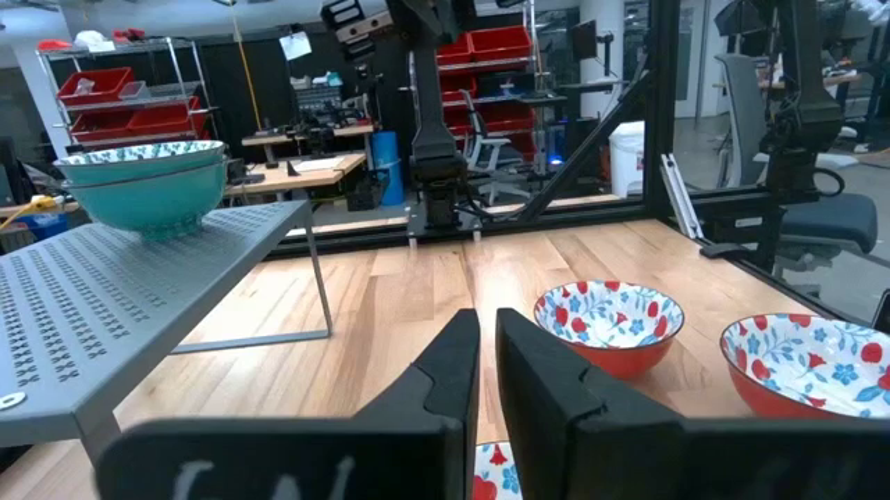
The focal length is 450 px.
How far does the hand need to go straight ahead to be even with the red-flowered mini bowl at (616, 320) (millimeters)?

282 millimeters ahead.

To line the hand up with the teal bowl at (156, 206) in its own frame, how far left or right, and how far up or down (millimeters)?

In gripper coordinates, pointing the fingers straight at the teal bowl at (156, 206) calls for a shift of 232 millimeters to the left and 25 millimeters down.

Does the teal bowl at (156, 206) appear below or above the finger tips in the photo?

In the photo, the teal bowl at (156, 206) is above the finger tips.

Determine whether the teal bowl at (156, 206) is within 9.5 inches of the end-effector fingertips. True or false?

False

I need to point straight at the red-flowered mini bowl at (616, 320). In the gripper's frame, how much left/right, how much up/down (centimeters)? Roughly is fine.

The gripper should go 15 centimeters to the right and 15 centimeters down.

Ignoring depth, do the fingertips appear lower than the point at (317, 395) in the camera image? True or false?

False.

